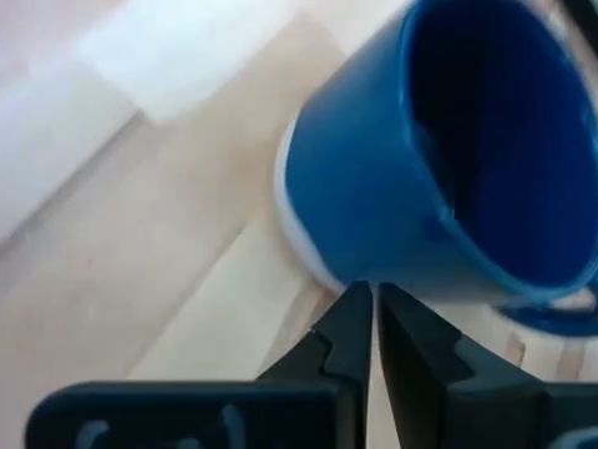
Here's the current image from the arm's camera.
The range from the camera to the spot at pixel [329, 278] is 6.6 in.
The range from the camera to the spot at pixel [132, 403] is 1.4 in.
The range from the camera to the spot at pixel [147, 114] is 6.2 in.
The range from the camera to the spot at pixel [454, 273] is 4.2 in.
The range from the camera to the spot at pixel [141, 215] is 5.9 in.
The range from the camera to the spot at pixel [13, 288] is 5.1 in.
